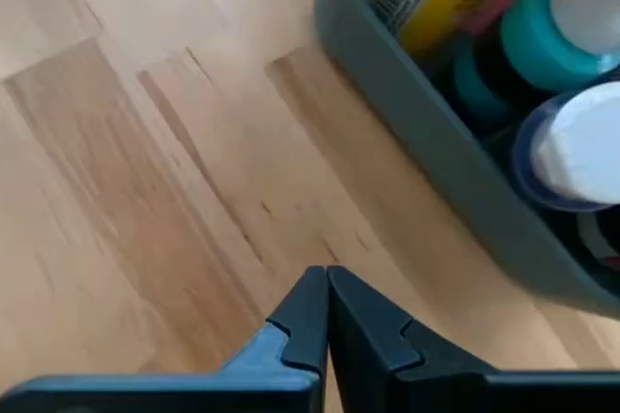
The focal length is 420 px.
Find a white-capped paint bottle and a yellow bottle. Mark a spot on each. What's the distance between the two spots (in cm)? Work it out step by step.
White-capped paint bottle: at (603, 147), depth ~ 10.3 cm
Yellow bottle: at (421, 1), depth ~ 13.6 cm
Difference across the image ~ 6.3 cm
Depth difference = 13.6 - 10.3 = 3.3 cm
Straight-line distance = sqrt(difference across the image**2 + depth difference**2) = sqrt(6.3**2 + 3.3**2) = 7.1 cm
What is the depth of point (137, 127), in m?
0.16
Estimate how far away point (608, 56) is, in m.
0.11
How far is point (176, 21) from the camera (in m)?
0.17
